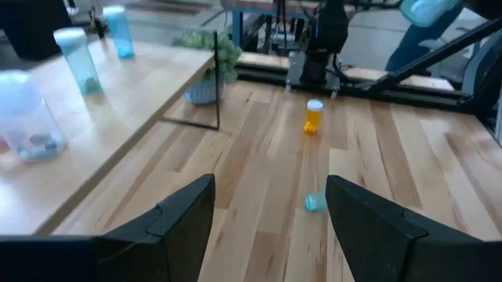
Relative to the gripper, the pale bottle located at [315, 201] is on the right.
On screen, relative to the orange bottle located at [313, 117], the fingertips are lower.
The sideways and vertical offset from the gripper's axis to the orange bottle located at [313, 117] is 3.9 inches to the right and 2.3 inches down.
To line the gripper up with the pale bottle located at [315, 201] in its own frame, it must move 5.3 inches down.
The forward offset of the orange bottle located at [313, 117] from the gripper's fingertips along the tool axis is 13.8 inches.
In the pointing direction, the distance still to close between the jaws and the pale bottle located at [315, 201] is 7.8 inches.
